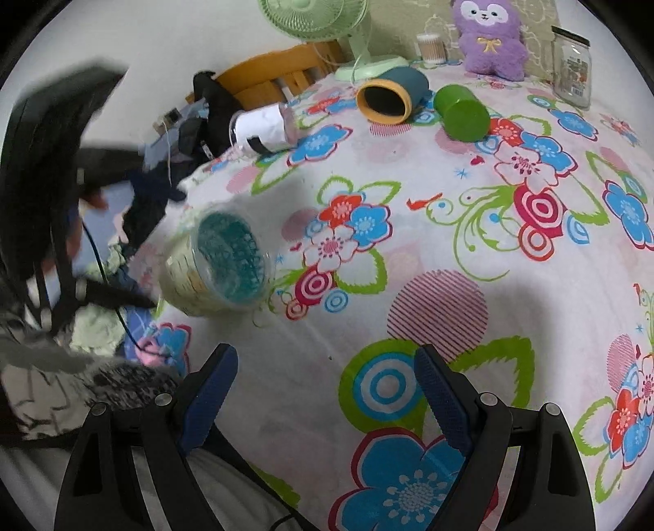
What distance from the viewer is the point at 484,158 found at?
179mm

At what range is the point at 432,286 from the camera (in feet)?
0.475

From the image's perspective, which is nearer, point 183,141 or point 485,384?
point 485,384

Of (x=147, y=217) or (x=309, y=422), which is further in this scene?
(x=147, y=217)

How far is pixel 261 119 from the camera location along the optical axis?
258 millimetres

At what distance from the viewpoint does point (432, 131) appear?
22.2 cm

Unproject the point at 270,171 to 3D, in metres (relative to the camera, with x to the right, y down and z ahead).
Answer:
(-0.066, -0.131, 0.285)

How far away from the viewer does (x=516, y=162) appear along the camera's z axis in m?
0.163

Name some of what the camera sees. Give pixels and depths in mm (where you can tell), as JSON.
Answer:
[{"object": "white label", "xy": [261, 128], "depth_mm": 262}, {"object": "green cup", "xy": [464, 112], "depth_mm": 168}, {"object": "purple plush", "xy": [488, 39]}]

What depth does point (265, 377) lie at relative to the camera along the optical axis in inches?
6.07

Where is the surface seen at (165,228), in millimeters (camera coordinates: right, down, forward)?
(-242, -78, 326)

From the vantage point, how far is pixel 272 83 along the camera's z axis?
650mm

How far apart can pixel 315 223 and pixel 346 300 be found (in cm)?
7.9

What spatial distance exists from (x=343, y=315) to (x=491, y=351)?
3.63 inches

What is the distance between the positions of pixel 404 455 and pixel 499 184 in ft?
0.671

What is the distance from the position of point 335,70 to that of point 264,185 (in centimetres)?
52.4

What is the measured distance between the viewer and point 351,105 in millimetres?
321

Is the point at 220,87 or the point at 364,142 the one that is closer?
the point at 364,142
